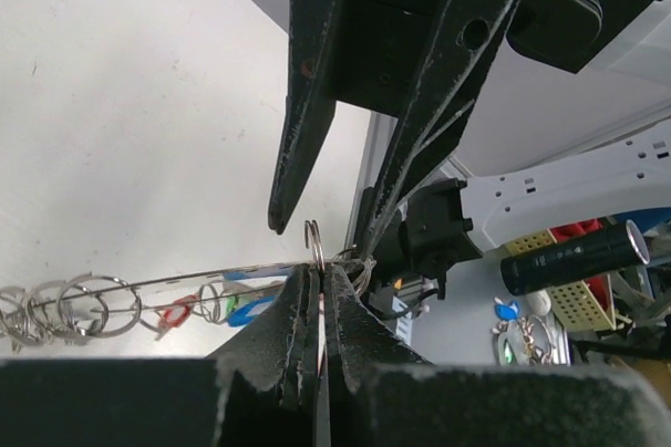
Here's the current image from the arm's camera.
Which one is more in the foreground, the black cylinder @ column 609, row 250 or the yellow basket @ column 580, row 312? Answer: the black cylinder
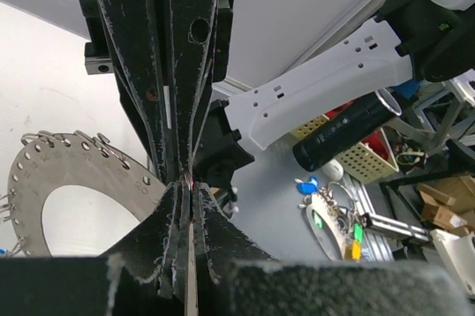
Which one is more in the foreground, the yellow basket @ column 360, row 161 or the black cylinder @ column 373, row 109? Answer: the black cylinder
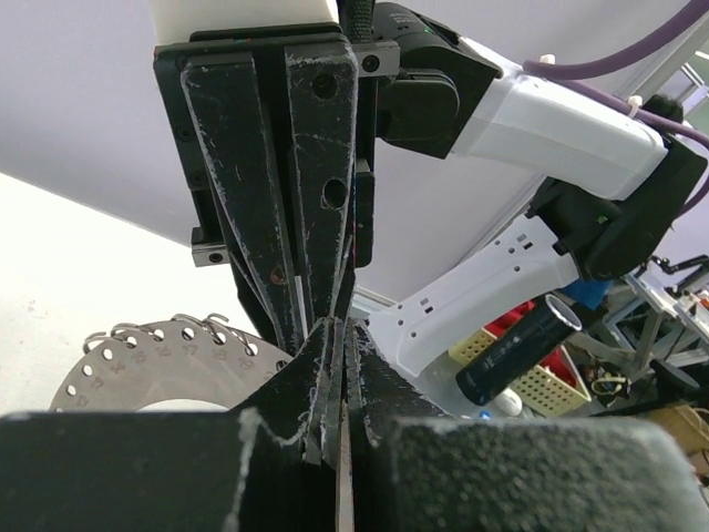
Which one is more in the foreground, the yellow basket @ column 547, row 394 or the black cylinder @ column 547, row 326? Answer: the black cylinder
